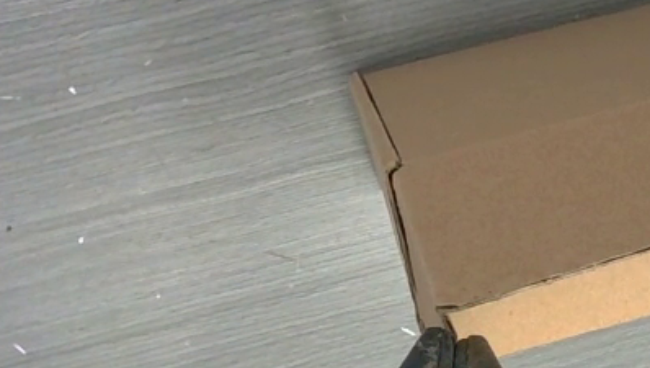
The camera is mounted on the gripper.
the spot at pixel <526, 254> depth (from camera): 6.2 inches
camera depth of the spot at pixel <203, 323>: 15.3 inches
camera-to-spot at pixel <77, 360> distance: 15.5 inches
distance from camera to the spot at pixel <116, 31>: 13.8 inches
